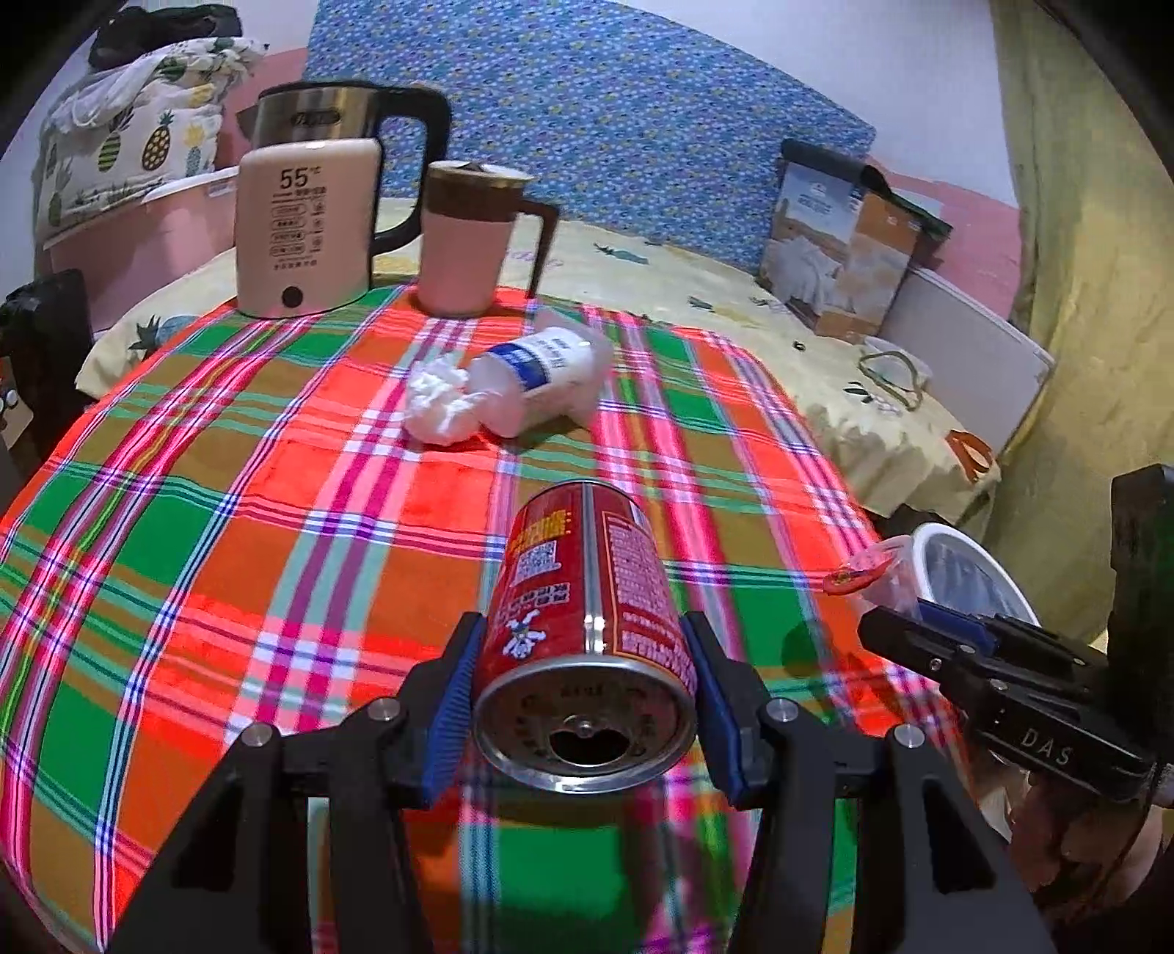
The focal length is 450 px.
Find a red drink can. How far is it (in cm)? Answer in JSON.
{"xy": [587, 624], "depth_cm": 8.6}
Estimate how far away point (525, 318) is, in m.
0.387
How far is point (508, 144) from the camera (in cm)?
103.6
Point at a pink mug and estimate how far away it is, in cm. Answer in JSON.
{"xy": [469, 235], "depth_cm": 31.5}
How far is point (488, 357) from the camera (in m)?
0.221
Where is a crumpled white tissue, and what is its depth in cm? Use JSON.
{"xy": [439, 400], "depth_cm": 21.3}
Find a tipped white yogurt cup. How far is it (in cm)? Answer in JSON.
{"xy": [547, 374], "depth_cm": 22.8}
